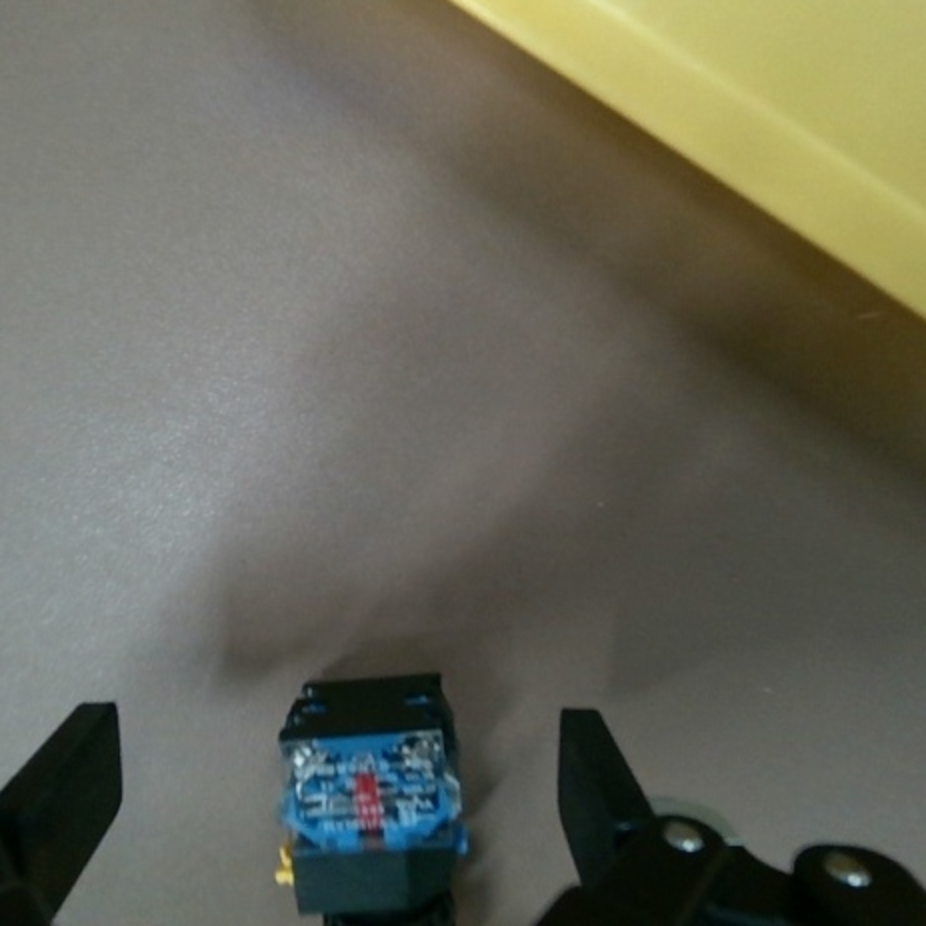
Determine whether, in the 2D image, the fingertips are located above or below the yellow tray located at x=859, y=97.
below

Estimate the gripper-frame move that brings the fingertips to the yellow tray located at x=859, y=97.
right 10.5 cm; up 13.2 cm; forward 0.7 cm

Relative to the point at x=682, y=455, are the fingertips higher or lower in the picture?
lower

